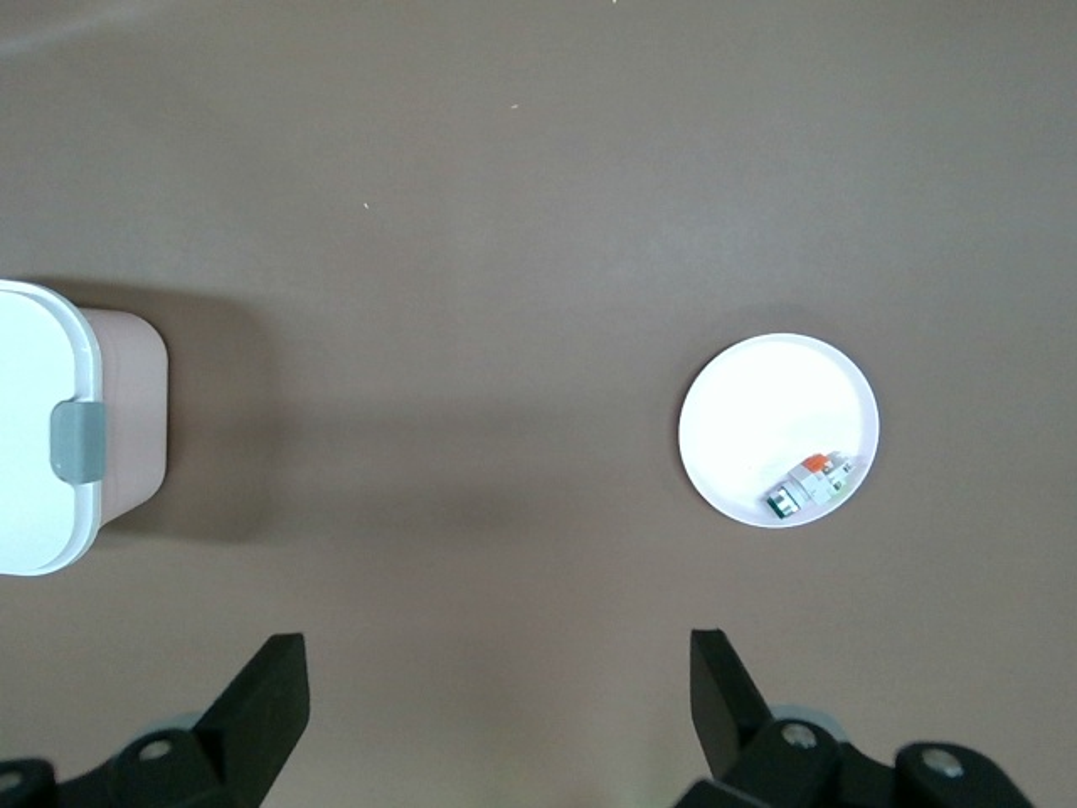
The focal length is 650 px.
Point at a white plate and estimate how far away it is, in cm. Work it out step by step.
Position in the image: (779, 399)
Opposite edges: (682, 414), (875, 446)
Span in pixels = √((875 - 682)² + (446 - 414)²) = 196 px
Real span ≈ 18.2 cm
Distance = focal length × real span / span in pixels = 650 × 18.2 / 196 = 60.4 cm
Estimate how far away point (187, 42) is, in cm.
61.2
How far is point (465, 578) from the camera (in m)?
0.666
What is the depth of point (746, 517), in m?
0.625
